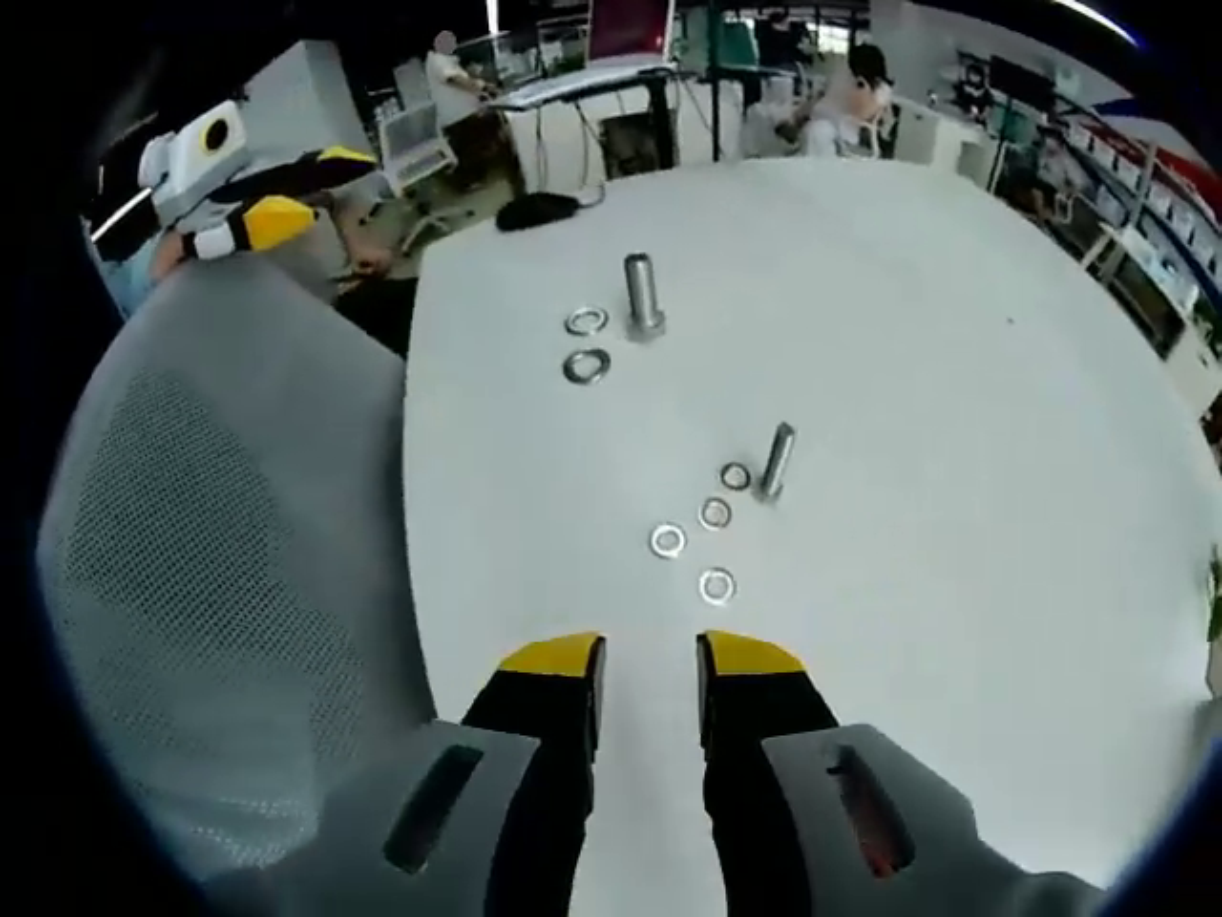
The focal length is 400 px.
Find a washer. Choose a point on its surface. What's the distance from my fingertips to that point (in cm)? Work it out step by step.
Where the fingertips would meet: pixel (671, 621), depth: about 12.8 cm
Washer: pixel (579, 373), depth: about 28.1 cm
Ahead = object depth - fingertip depth = 28.1 - 12.8 = 15.3 cm
Right of the fingertips: about -5.3 cm
Down from the fingertips: about -11.4 cm
Total distance = sqrt(ahead^2 + right^2 + down^2) = sqrt(15.3^2 + (-5.3)^2 + (-11.4)^2) = 19.8 cm
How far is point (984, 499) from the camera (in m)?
0.191
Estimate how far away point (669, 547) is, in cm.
20.8
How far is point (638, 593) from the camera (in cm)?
19.6
